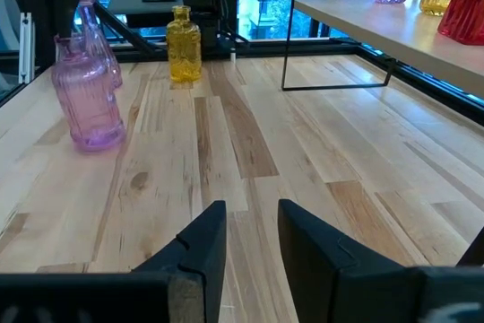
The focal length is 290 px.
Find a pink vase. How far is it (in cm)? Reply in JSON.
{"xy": [81, 75], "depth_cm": 30.8}
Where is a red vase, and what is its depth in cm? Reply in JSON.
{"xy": [473, 22], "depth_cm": 21.2}
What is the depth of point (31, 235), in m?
0.26
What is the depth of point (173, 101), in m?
0.49
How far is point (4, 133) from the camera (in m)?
0.41
